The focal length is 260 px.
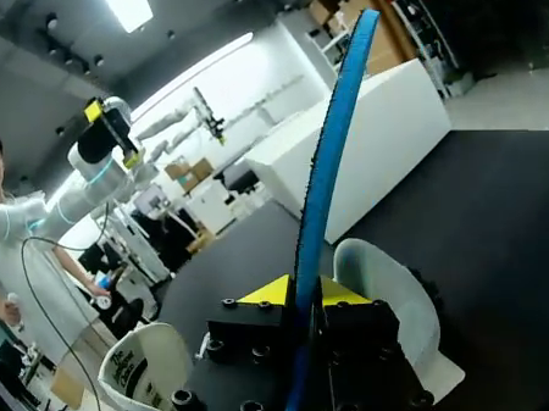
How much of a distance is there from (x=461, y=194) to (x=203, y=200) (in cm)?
364.4

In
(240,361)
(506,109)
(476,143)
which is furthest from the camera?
(506,109)

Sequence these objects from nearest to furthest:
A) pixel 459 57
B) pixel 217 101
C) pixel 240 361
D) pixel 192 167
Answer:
pixel 240 361 < pixel 459 57 < pixel 192 167 < pixel 217 101

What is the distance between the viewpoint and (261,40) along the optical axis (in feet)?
13.895

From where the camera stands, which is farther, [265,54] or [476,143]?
[265,54]

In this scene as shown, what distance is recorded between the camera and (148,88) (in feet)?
13.496

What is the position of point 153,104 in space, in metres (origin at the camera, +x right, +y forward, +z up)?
(-2.290, 4.134, 1.792)

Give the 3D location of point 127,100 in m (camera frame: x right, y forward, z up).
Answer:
(-2.895, 4.101, 1.916)

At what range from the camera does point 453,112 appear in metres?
2.079

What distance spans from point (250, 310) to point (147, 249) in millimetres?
2190

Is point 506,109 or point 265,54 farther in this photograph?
point 265,54

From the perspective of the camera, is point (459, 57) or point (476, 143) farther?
point (459, 57)

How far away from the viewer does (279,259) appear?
0.411 m

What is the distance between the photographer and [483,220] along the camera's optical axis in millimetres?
195

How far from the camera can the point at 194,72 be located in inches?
162.68

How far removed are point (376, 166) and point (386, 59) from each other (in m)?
3.073

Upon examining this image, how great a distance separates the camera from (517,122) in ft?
3.956

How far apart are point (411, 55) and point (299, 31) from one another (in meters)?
2.728

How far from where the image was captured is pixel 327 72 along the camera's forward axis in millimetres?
4483

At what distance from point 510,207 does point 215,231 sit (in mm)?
3785

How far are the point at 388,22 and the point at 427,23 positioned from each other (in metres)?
0.508

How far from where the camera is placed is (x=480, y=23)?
228.1 cm

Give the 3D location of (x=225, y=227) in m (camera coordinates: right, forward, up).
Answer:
(-0.747, 3.846, -0.334)
